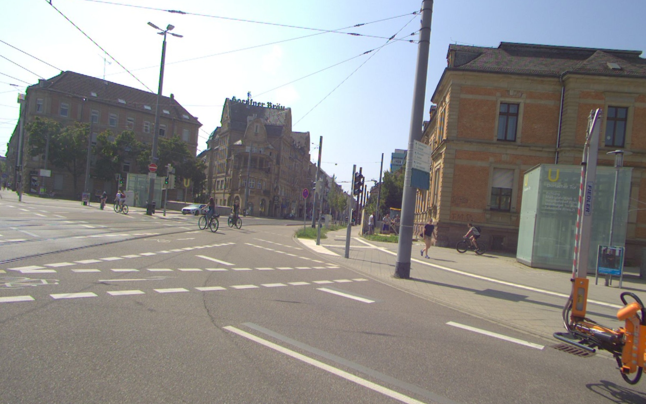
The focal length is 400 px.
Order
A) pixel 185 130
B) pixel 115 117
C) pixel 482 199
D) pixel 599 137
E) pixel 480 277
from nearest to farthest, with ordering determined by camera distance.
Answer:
pixel 599 137, pixel 480 277, pixel 482 199, pixel 115 117, pixel 185 130

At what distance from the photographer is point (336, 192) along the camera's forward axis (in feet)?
177

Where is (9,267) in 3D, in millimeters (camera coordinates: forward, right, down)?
(7024, -5304, 1075)

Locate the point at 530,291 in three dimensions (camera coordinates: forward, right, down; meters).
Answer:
(10.04, 5.47, 2.28)

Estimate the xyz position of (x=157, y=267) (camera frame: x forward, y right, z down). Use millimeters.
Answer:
(8647, -3517, 1358)

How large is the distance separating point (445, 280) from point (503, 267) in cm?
515

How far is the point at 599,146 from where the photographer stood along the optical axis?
428cm

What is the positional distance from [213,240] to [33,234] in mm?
5987

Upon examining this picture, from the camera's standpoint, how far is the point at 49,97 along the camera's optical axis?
63.4 meters

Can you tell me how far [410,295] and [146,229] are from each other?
13350 millimetres

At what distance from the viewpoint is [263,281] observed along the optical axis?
8.59 metres

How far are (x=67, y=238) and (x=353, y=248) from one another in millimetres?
11289

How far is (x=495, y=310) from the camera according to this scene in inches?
306

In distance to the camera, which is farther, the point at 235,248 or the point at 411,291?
the point at 235,248

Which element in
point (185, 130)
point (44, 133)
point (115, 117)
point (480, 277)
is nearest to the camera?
point (480, 277)

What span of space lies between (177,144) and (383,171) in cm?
3467

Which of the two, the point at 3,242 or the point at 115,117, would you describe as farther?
the point at 115,117

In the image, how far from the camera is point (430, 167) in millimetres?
11618

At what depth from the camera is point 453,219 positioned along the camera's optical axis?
81.4ft

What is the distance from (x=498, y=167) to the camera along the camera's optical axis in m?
24.7

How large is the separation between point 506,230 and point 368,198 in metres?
53.3

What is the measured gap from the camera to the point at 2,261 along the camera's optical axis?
7399 millimetres
